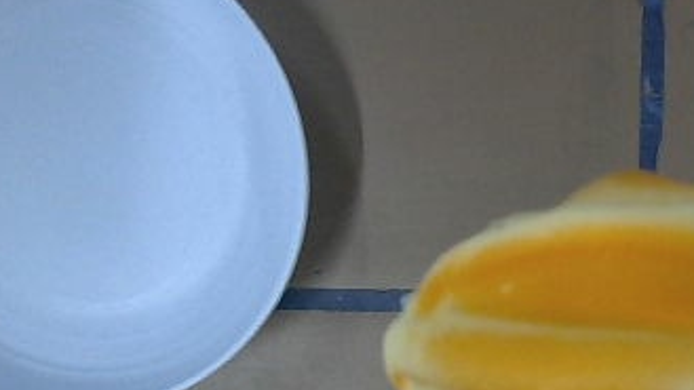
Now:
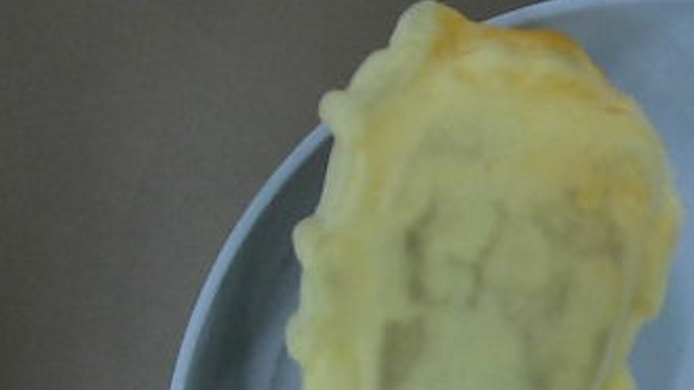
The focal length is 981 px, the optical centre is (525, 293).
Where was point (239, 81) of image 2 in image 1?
out of view
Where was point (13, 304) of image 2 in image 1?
out of view
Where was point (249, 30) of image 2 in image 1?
out of view
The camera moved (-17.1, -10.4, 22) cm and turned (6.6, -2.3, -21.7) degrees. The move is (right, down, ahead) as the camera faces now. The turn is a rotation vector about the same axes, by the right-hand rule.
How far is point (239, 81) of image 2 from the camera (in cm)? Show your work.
Match in image 1: out of view, so can't triangulate
Estimated depth ≈ 22.0 cm
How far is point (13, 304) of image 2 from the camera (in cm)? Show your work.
Match in image 1: out of view, so can't triangulate
Estimated depth ≈ 22.7 cm
